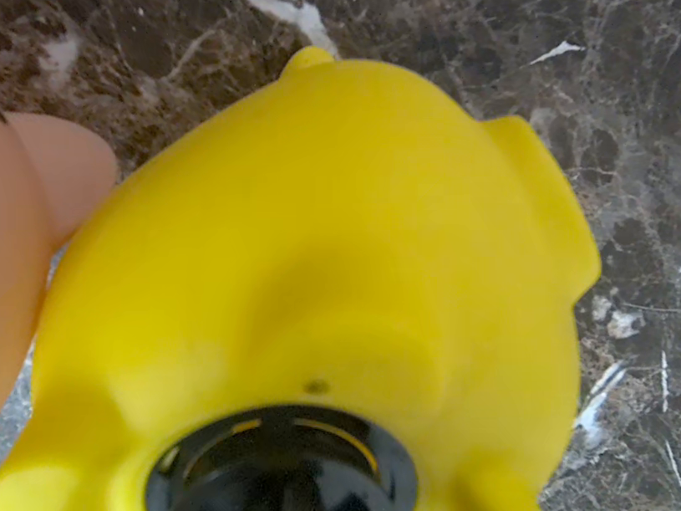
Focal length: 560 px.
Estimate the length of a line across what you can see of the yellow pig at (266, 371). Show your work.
Real size ≈ 9.7 cm
Edges: (43, 304), (560, 461)
Size in the image = √((560 - 43)² + (461 - 304)²) = 540 px
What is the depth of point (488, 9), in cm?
17.2
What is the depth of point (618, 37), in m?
0.18
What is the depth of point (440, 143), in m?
0.10
